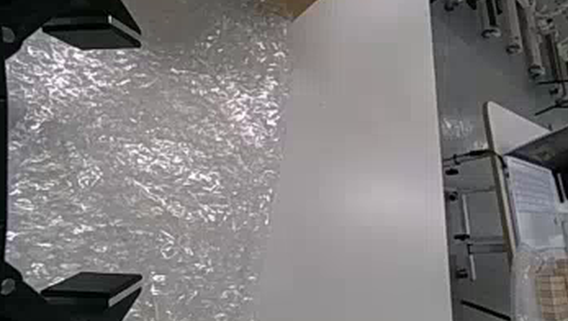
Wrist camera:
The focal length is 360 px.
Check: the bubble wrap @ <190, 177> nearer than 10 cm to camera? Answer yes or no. No
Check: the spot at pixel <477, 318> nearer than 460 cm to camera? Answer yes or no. Yes
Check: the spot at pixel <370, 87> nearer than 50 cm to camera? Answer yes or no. Yes
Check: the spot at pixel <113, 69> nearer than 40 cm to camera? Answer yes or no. Yes
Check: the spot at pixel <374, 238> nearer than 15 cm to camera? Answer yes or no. No
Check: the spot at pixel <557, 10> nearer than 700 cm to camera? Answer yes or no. Yes
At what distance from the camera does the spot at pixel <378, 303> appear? 33.6 cm
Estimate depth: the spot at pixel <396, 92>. 43.4 cm
